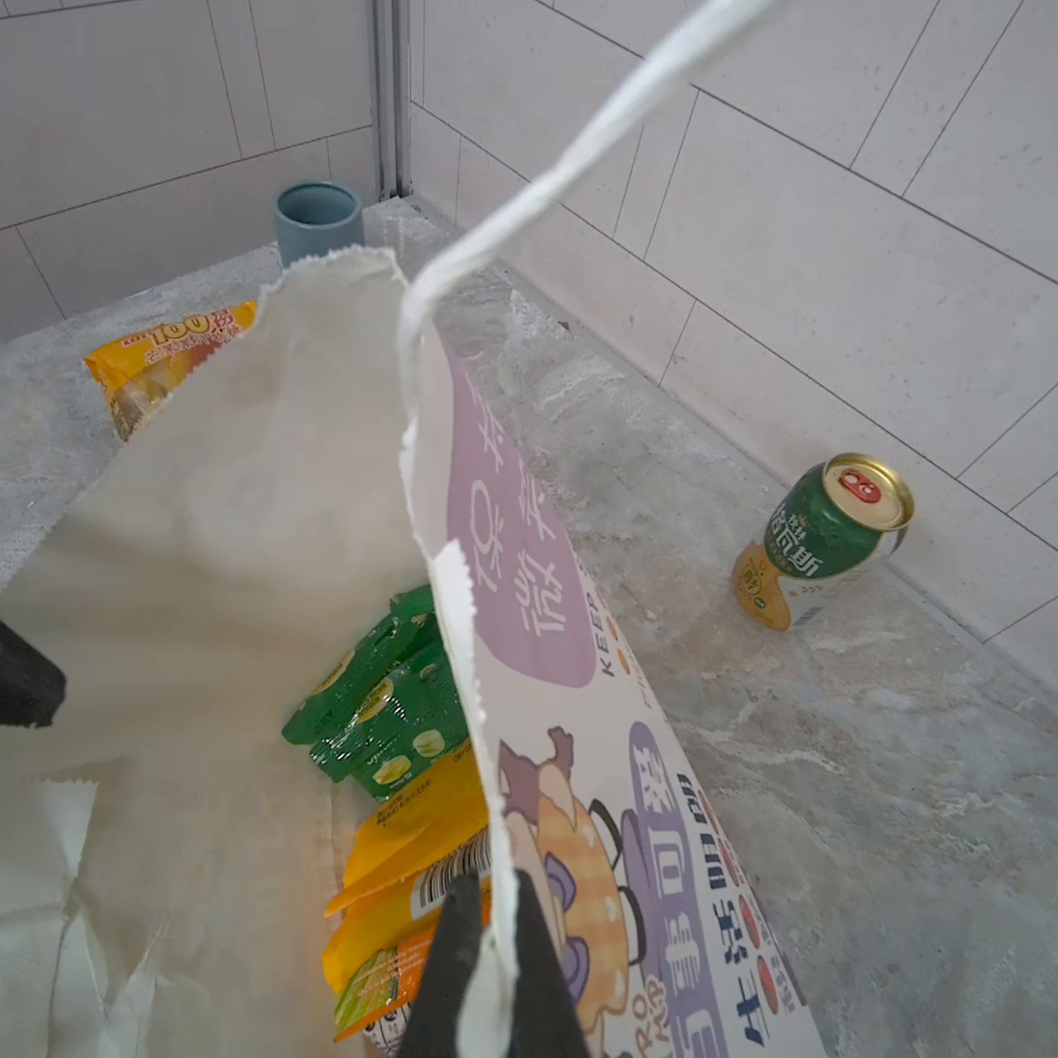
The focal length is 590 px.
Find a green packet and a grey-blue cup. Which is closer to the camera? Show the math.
Green packet: pixel (371, 655), depth ≈ 32.0 cm
Grey-blue cup: pixel (318, 211), depth ≈ 54.2 cm
Comparison: 32.0 < 54.2
Answer: green packet
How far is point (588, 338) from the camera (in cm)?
59.7
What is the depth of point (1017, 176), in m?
0.33
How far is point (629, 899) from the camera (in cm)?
12.1
